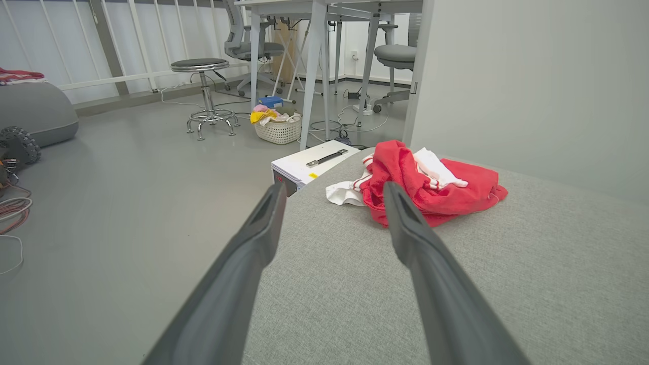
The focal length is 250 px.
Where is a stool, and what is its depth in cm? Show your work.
Pixel: (199, 65)
Opposite edges: (198, 59), (210, 124)
Size in the image = √((210 - 198)² + (124 - 59)²) = 66 px
Actual size ≈ 41.2 cm
Distance = focal length · actual size / size in the image = 250 · 41.2 / 66 = 156.1 cm
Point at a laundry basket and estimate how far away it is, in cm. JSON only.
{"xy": [280, 132], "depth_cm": 143.5}
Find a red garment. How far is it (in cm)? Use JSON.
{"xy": [442, 204], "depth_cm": 28.0}
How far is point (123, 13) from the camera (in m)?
2.008
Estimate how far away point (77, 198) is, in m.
1.106
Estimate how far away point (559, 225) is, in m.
0.304
